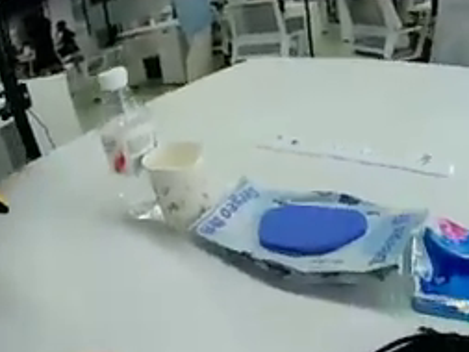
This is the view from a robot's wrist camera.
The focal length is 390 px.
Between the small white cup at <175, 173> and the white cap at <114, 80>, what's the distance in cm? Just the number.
12.3
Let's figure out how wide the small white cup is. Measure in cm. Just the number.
5.1
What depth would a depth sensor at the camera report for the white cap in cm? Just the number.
37.4
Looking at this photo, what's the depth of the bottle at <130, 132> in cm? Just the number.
39.3
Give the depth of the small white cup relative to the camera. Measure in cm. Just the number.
37.0
